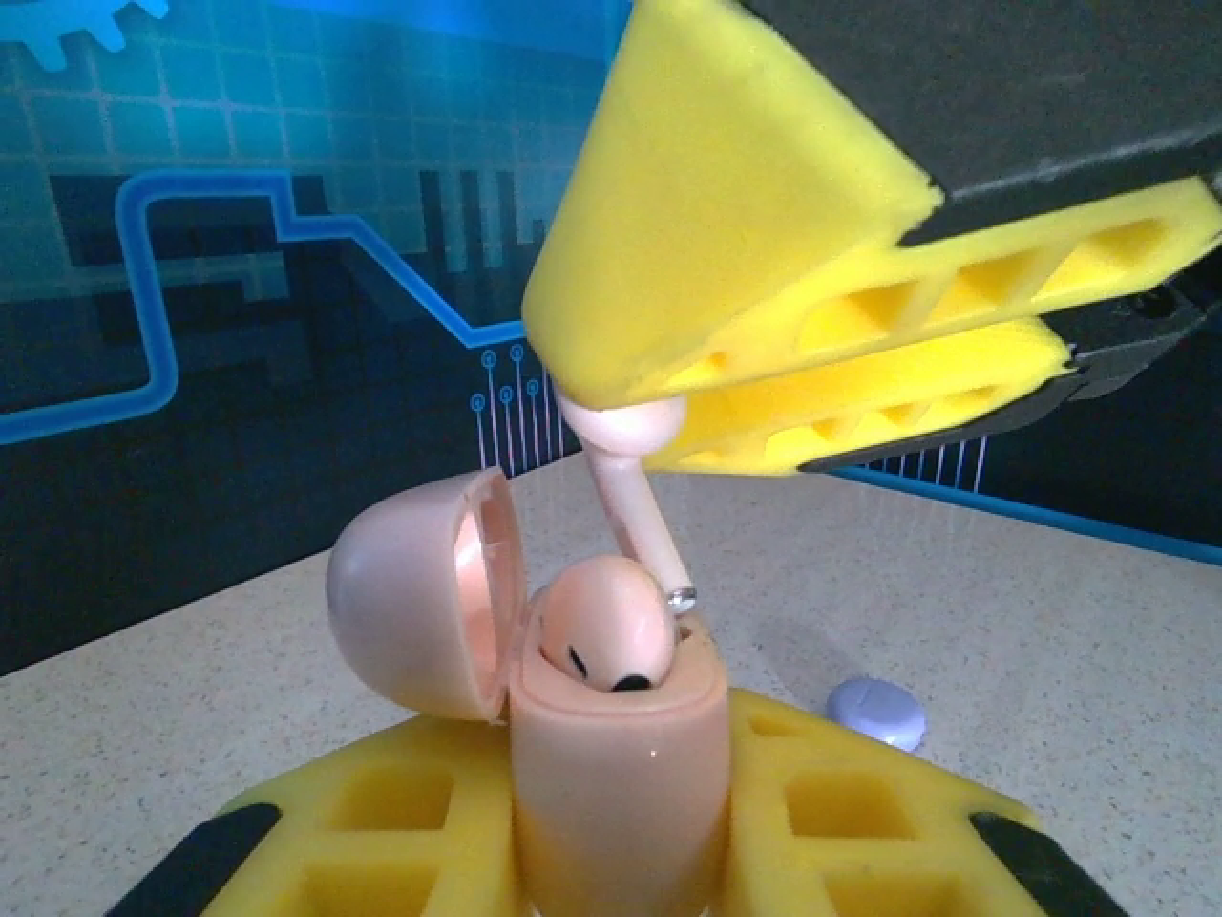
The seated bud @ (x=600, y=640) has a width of 1.2 centimetres.
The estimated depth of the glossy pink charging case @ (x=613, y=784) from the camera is 5.8 centimetres.
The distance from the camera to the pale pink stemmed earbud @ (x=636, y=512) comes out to 8.5 centimetres.
